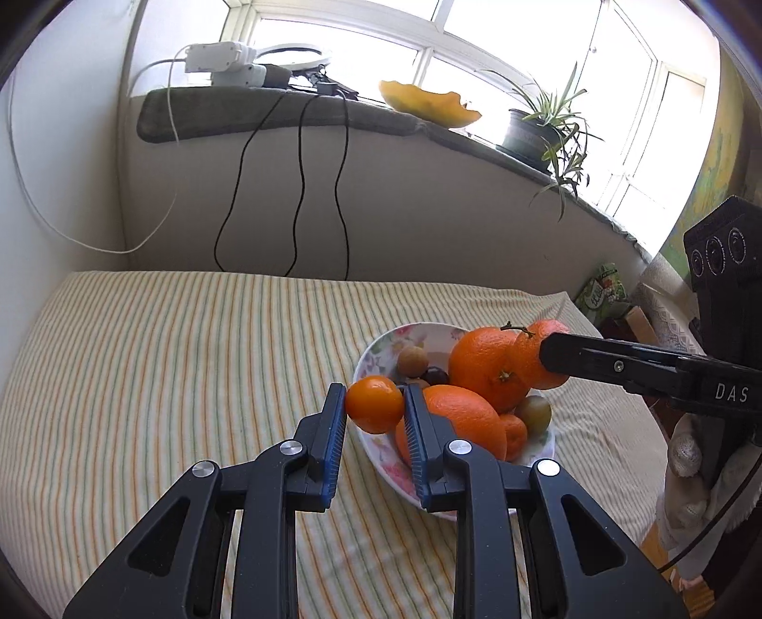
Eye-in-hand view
In a left-right flipped copy of this picture, which side would the greenish fruit seen at (535,413) be on relative to the small mandarin seen at (374,404), right or left?
Answer: left
A tool is carried from the greenish fruit seen at (535,413) straight over to the small mandarin seen at (374,404). Does it head right or left in the picture?
Answer: left
Suppose you list the objects from nearest to farthest relative to the camera. Is the potted plant listed earlier than the small mandarin seen at (374,404)?
Answer: no
Pulled directly away from the camera, would the greenish fruit seen at (535,413) lead the way ahead of the potted plant?
Answer: no
To tow the potted plant farther from the round tan fruit seen at (412,361), which way should the robot drag it, left or right?
Answer: right
From the camera's view, which of the two is not the rightmost: the round tan fruit seen at (412,361) or the potted plant?
Answer: the round tan fruit
